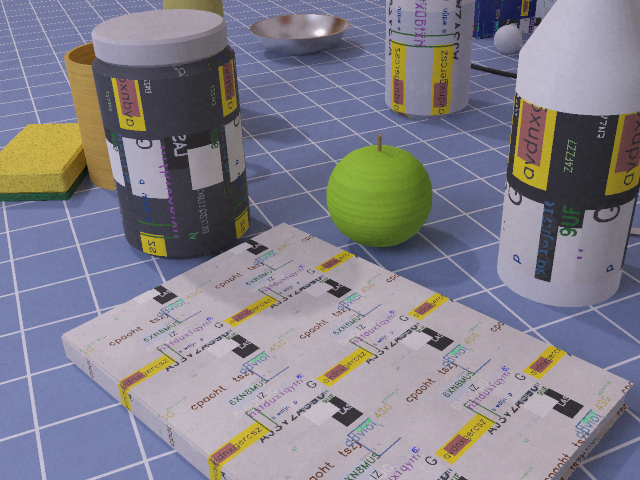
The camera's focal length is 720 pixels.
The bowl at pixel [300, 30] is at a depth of 0.898 metres.
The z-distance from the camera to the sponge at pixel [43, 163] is 0.538 metres.
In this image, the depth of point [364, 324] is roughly 0.370 metres.
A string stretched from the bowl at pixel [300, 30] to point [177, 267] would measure 0.530 metres.
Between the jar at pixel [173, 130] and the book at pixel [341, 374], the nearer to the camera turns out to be the book.
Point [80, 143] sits 0.569 metres from the camera.
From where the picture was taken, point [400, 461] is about 0.291 metres away.
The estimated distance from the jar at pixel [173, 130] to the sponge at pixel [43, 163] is 0.178 metres.
